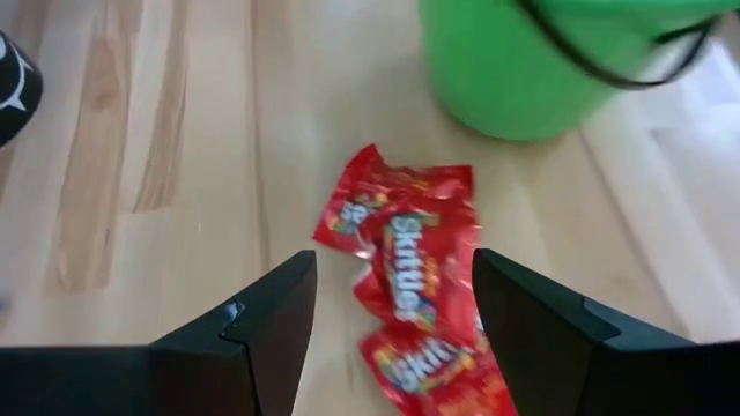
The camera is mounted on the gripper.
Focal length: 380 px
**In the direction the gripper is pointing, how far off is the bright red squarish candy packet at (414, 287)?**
About 2.6 inches, forward only.

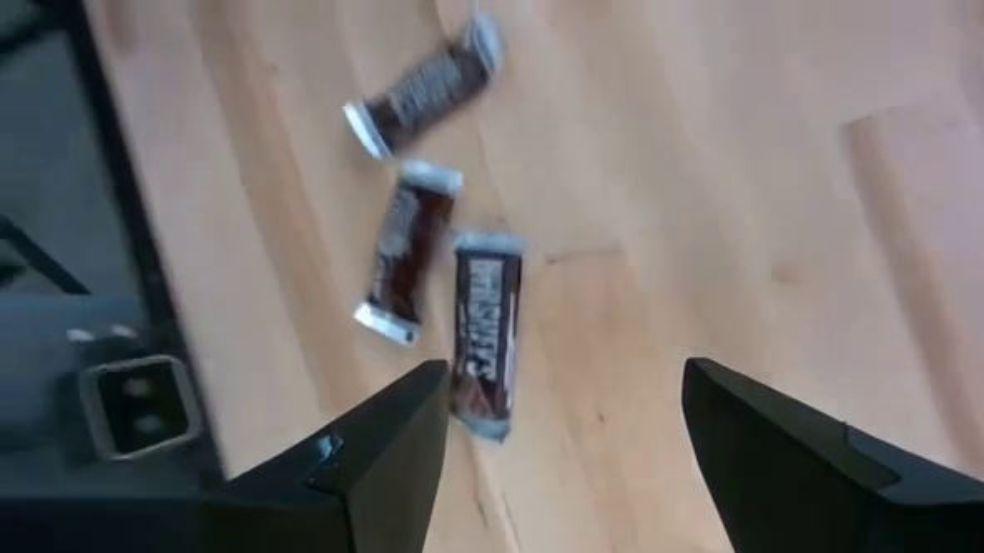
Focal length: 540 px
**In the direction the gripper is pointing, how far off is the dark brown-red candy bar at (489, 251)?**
About 5.0 inches, forward only.

